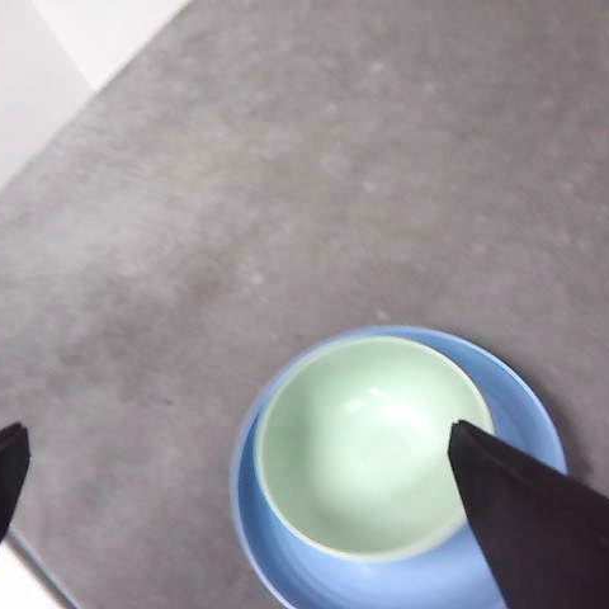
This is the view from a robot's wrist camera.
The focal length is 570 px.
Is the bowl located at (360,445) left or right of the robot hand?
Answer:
right
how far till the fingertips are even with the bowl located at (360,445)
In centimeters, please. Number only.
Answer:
22.5
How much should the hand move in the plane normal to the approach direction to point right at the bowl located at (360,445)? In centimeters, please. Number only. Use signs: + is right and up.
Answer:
(8.3, -16.1)
